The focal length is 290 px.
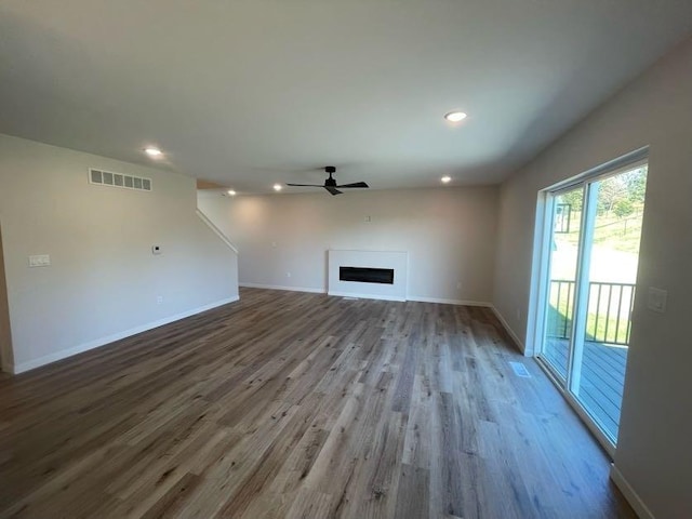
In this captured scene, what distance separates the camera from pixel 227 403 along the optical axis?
2574 mm

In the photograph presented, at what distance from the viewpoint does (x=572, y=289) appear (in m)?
2.99

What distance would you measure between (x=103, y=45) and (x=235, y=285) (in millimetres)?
5241

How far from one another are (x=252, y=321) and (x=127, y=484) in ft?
10.5

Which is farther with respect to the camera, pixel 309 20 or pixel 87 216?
pixel 87 216

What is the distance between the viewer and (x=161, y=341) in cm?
399

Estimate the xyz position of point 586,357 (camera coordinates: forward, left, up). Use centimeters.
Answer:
(291, -243, -99)

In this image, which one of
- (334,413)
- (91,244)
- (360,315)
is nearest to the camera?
(334,413)

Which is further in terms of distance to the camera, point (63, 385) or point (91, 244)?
point (91, 244)

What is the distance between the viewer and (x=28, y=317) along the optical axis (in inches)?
124

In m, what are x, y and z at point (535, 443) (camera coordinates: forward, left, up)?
(2.10, -1.38, -1.34)

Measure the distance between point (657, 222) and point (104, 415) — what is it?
407cm

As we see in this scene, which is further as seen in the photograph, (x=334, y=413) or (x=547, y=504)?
(x=334, y=413)

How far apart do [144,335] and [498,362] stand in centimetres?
481

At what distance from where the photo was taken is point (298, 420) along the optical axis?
2363mm

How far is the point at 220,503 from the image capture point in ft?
5.32

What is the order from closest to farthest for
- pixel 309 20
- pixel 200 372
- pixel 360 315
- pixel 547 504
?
pixel 309 20
pixel 547 504
pixel 200 372
pixel 360 315

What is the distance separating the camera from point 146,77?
1.81m

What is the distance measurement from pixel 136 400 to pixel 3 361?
1.89 meters

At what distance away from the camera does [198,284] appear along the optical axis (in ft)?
17.6

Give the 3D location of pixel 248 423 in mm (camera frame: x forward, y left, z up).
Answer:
(2318, 787, -1318)

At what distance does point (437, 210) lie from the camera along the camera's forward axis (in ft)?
20.4

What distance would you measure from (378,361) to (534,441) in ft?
5.44
